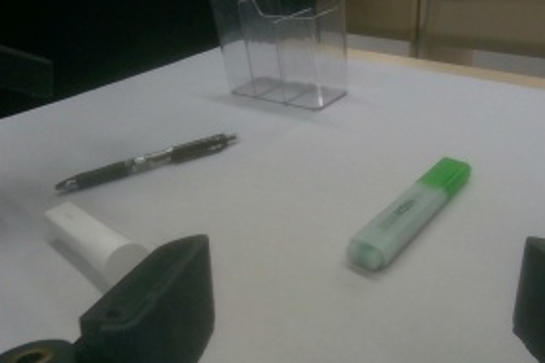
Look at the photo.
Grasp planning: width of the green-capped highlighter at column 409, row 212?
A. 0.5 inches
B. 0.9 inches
B. 0.9 inches
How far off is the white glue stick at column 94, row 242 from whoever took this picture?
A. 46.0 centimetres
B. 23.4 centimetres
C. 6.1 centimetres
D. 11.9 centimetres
B. 23.4 centimetres
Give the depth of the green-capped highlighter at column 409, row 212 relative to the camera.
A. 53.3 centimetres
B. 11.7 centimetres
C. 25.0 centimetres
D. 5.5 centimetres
C. 25.0 centimetres
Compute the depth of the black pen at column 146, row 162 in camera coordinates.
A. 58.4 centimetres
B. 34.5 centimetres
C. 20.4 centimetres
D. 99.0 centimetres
B. 34.5 centimetres
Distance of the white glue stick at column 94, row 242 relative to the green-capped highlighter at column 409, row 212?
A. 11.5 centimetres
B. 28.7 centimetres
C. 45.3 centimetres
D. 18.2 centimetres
D. 18.2 centimetres
